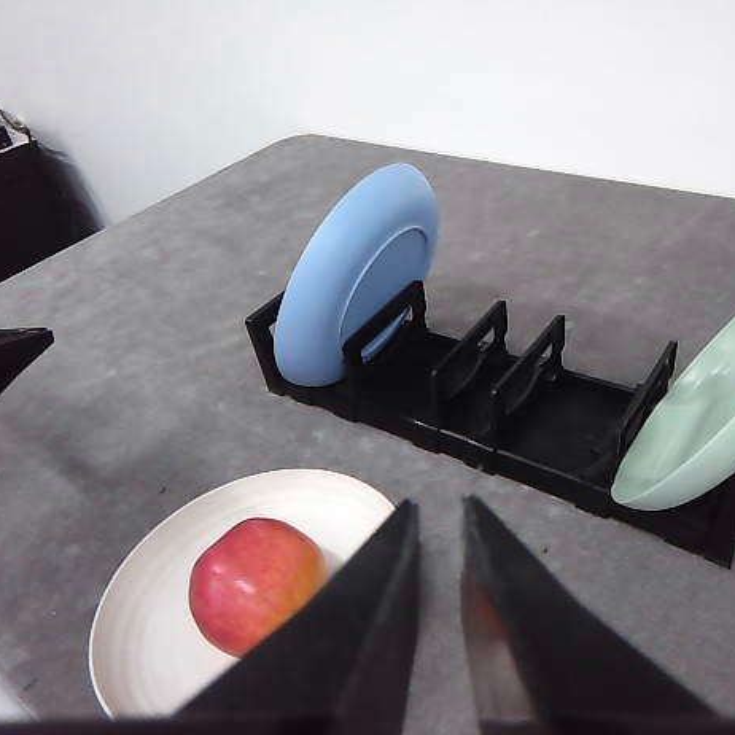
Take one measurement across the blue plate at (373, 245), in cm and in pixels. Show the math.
Actual size ≈ 18.3 cm
Opposite edges: (277, 365), (427, 183)
Size in the image = sqrt((427 - 277)^2 + (365 - 183)^2) = 236 px
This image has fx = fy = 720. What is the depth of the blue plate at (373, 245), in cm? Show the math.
Distance = focal length * actual size / size in the image = 720 * 18.3 / 236 = 55.8 cm
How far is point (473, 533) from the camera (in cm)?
11.3
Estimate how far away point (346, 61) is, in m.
1.04
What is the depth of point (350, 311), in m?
0.54
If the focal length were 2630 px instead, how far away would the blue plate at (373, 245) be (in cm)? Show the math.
Distance = focal length * actual size / size in the image = 2630 * 18.3 / 236 = 203.9 cm
